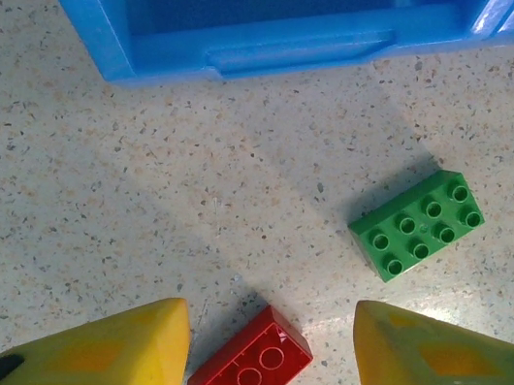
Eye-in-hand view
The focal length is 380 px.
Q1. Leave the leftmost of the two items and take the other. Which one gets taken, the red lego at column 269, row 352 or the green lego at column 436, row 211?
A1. The green lego

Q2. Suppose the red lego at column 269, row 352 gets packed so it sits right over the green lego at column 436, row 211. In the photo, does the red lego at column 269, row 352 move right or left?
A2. Right

